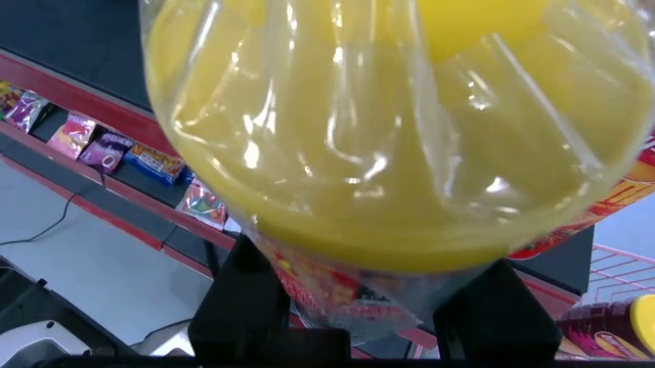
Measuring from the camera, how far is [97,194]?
1283 millimetres

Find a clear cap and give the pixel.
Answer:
(398, 122)

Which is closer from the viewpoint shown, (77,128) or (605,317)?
(605,317)

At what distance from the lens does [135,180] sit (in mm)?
815

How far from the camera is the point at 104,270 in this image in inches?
48.88

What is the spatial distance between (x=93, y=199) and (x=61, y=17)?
39.10 inches

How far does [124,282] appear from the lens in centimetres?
121.5

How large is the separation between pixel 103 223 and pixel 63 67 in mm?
1086

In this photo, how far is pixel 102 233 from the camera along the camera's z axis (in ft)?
4.251

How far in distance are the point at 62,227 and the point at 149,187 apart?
818 millimetres

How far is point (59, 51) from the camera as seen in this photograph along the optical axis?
1.412 ft

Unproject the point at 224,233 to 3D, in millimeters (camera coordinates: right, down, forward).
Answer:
(-219, 107, 742)

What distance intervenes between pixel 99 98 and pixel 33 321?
272mm

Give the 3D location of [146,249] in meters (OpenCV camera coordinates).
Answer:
(-0.661, 0.241, 1.252)

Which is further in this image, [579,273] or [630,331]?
[630,331]

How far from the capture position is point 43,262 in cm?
127.4

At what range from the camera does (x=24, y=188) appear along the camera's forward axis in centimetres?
139.6

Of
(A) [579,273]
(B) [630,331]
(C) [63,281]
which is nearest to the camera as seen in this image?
(A) [579,273]
